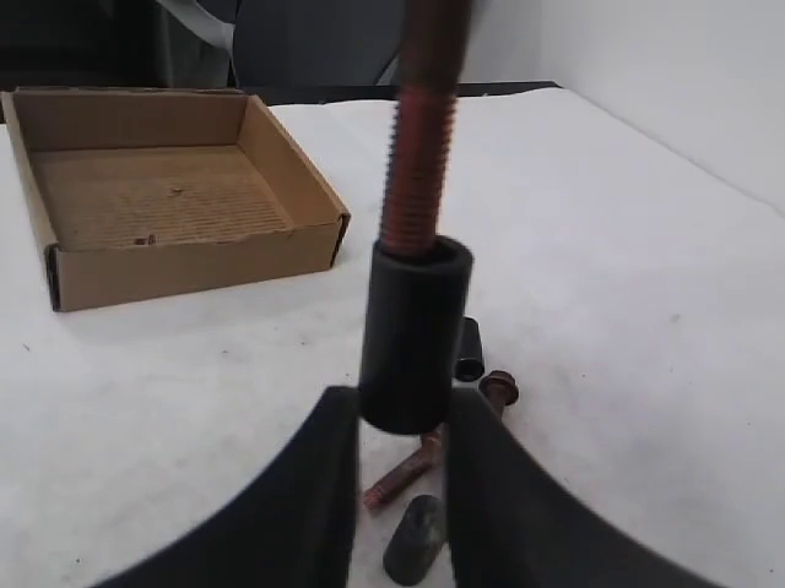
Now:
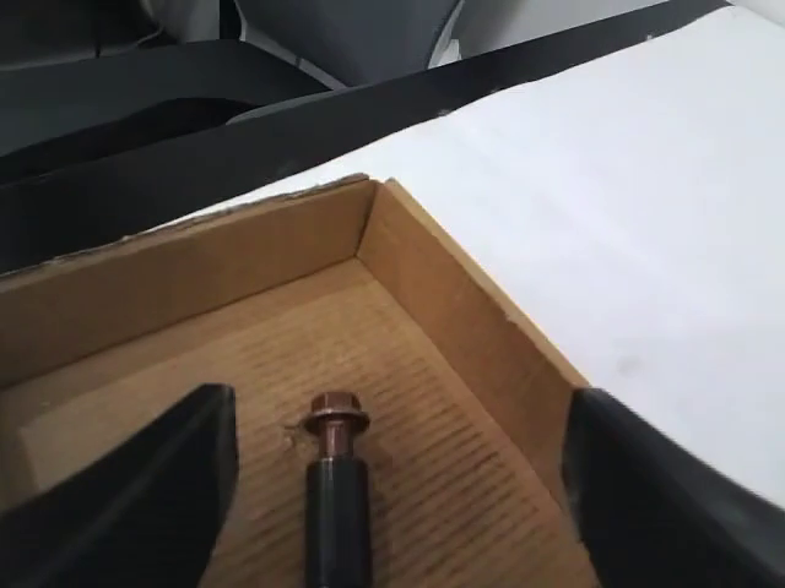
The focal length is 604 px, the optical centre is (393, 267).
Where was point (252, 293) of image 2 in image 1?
[171, 142]
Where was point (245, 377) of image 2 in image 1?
[158, 171]
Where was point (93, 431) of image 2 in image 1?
[76, 172]
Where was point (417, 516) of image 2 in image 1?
[228, 228]
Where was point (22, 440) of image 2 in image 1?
[42, 167]
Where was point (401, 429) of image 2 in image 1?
[233, 203]
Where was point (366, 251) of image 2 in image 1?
[241, 140]
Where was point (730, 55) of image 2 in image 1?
[540, 111]
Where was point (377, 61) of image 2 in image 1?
hidden
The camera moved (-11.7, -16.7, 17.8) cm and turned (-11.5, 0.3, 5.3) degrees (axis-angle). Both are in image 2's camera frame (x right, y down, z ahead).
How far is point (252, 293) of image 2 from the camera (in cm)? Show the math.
Match in image 1: (171, 142)
Lens distortion: small
With the camera's turn undone = (171, 142) rotated by (11.5, -0.3, -5.3) degrees = (136, 31)
Shift in y = 31 - 293 = -262 px
Pixels from centre = 31 - 267 = -236 px
Depth = (focal length * move down - pixels from centre * move ahead) / shift = (604 * (-16.7) - (-236) * 17.8) / (-262) = (-10086.8 - (-4200.8)) / (-262) = -5886 / (-262) = 22.5 cm
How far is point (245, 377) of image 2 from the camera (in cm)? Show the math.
Match in image 1: (158, 171)
Lens distortion: small
With the camera's turn undone = (158, 171) rotated by (11.5, -0.3, -5.3) degrees = (128, 65)
Shift in y = 65 - 377 = -312 px
Pixels from centre = 65 - 267 = -202 px
Depth = (focal length * move down - pixels from centre * move ahead) / shift = (604 * (-16.7) - (-202) * 17.8) / (-312) = (-10086.8 - (-3595.6)) / (-312) = -6491.2 / (-312) = 20.8 cm
